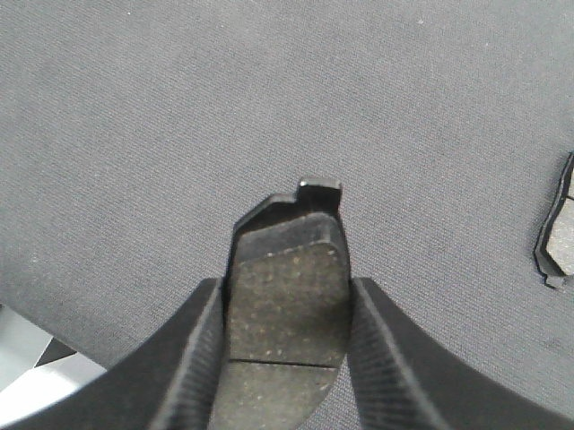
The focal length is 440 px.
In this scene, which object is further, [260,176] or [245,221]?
[260,176]

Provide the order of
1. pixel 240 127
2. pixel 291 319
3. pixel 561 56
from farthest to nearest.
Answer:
pixel 561 56 → pixel 240 127 → pixel 291 319

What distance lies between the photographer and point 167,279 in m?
0.32

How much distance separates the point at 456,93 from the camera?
362 millimetres

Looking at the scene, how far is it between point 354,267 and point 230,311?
8.68 inches

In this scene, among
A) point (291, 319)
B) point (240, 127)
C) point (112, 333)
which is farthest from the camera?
point (240, 127)

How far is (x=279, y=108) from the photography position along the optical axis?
14.01 inches

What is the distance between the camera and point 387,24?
14.90 inches

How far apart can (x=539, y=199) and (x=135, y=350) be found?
1.103ft

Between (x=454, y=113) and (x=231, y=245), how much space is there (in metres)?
0.29

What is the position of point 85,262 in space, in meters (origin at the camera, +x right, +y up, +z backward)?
(-0.145, -0.045, -0.323)

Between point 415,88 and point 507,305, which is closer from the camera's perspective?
point 507,305

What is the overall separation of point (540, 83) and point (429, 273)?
18.7cm

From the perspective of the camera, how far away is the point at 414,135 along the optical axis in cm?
35.1

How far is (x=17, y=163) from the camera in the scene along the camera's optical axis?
1.124ft

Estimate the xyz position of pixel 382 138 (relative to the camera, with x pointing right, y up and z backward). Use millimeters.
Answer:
(76, 49, -351)

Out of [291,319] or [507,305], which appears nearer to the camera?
[291,319]

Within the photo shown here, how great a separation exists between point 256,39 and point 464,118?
7.10 inches

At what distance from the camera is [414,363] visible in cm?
7.7

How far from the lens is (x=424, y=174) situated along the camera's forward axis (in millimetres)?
342

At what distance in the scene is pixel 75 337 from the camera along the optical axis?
0.32 m

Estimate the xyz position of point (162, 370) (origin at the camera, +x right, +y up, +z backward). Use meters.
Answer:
(-0.021, -0.028, -0.075)
